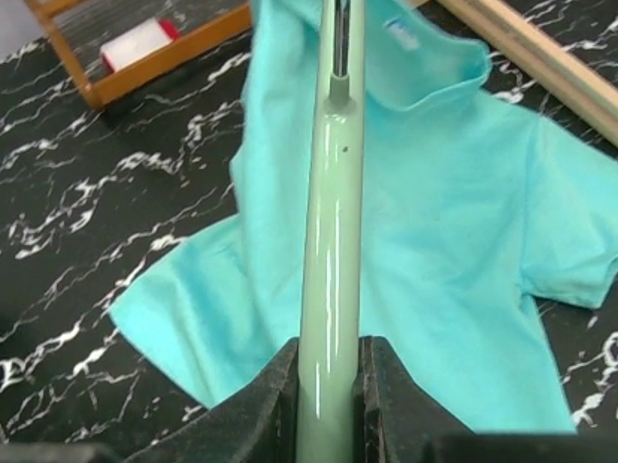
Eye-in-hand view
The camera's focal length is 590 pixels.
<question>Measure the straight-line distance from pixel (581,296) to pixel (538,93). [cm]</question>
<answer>approx 22 centimeters</answer>
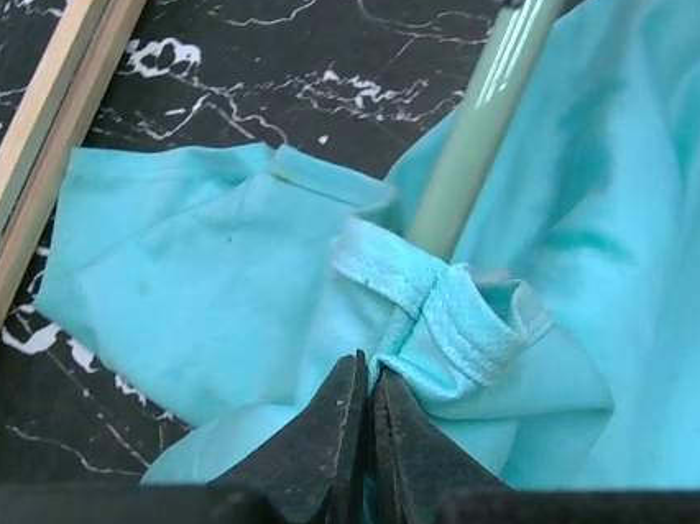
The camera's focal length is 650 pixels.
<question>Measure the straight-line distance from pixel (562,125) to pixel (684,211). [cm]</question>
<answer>approx 7 centimeters</answer>
